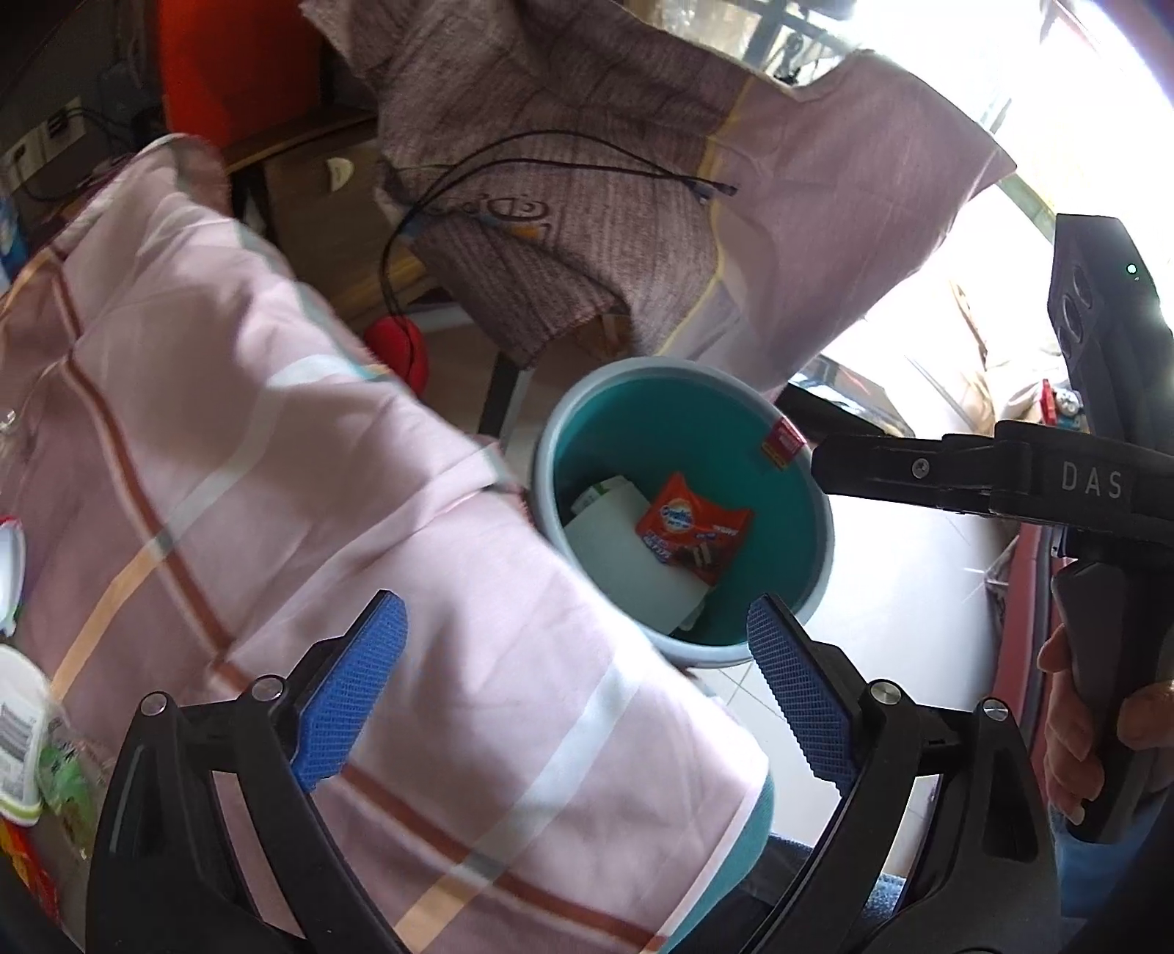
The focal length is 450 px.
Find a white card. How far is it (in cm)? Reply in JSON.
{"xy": [624, 558], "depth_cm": 39.9}
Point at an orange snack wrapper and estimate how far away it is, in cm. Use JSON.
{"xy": [690, 525], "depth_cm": 38.3}
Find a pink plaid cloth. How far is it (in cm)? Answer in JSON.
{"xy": [294, 514], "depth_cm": 16.3}
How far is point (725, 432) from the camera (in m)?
0.390
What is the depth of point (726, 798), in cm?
14.8
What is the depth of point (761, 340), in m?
0.526
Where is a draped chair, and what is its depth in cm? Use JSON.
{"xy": [588, 184], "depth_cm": 35.6}
